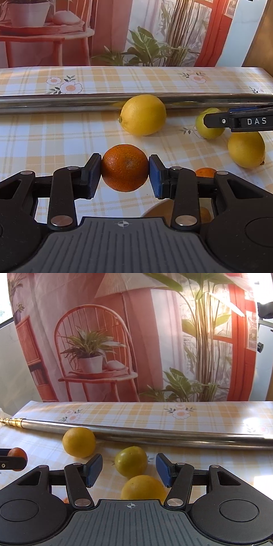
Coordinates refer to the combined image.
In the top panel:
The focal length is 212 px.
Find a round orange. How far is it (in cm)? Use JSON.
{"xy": [124, 167], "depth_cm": 13.3}
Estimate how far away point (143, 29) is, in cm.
67.8
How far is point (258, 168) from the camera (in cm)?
26.9
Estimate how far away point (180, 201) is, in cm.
7.2
